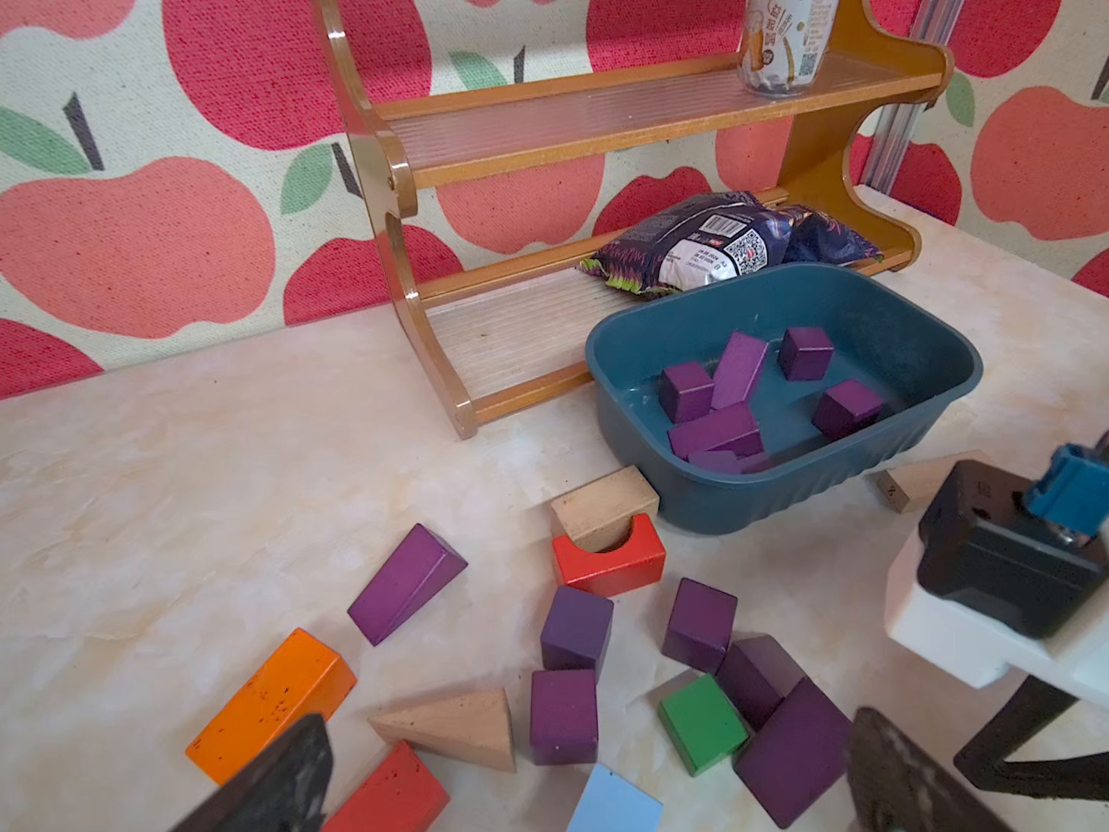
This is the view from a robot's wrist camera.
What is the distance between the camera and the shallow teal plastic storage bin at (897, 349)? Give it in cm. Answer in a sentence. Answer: Seen from the camera, the shallow teal plastic storage bin at (897, 349) lies at a depth of 37.6 centimetres.
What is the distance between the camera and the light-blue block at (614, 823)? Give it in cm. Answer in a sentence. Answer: Seen from the camera, the light-blue block at (614, 823) lies at a depth of 19.4 centimetres.
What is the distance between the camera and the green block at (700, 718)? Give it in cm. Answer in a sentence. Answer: Seen from the camera, the green block at (700, 718) lies at a depth of 23.3 centimetres.
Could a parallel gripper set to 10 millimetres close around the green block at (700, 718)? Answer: no
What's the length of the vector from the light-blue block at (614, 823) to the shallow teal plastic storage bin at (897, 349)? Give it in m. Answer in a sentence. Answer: The direct distance between the light-blue block at (614, 823) and the shallow teal plastic storage bin at (897, 349) works out to 0.349 metres.
